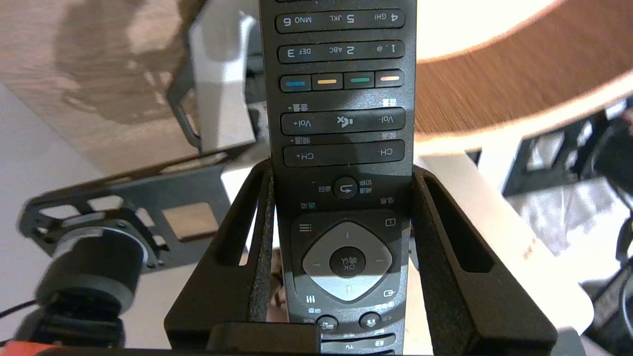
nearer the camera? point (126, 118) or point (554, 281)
Point (554, 281)

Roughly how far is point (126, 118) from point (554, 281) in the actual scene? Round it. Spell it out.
Ninety-nine centimetres

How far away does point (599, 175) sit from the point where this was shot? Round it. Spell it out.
Forty-four centimetres

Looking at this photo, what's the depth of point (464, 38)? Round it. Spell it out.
Thirty centimetres

